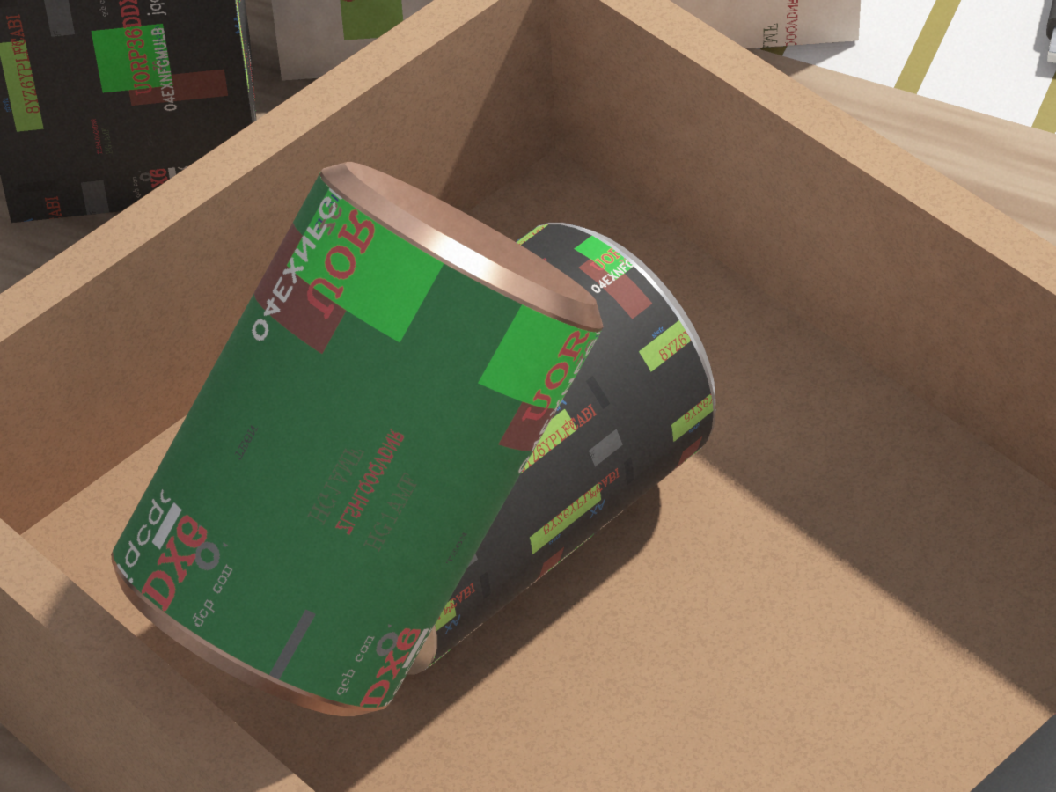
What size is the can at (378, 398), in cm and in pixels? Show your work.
Physical span ≈ 12.1 cm
Edge pixels: (227, 672), (477, 221)
Apparent span = √((477 − 227)² + (672 − 221)²) = 516 px
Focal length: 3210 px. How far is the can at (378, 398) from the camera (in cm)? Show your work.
Depth = focal length × physical span ÷ apparent span = 3210 × 12.1 ÷ 516 = 75.3 cm
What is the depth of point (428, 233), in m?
0.70
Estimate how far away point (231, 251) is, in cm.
87.3
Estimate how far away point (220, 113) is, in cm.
93.1
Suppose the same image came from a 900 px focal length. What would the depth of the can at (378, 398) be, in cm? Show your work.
Depth = focal length × physical span ÷ apparent span = 900 × 12.1 ÷ 516 = 21.1 cm
